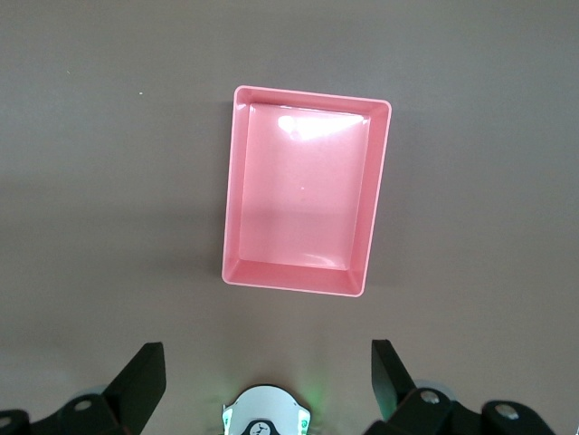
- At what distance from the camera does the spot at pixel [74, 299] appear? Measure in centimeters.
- 72.2 cm
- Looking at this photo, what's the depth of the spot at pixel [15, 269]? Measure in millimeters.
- 711 mm
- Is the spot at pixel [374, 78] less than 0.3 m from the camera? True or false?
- false
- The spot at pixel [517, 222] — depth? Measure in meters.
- 0.663 m
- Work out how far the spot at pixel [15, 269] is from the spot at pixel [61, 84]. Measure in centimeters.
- 38.6 cm
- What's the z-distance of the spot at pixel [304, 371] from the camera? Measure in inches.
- 29.2 in
